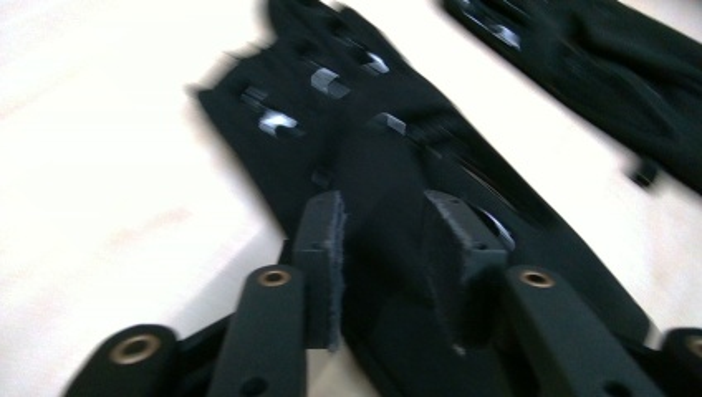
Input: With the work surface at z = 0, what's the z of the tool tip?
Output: The drop is 3.0 cm.
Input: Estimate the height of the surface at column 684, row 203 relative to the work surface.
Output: Its height is 0.0 cm.
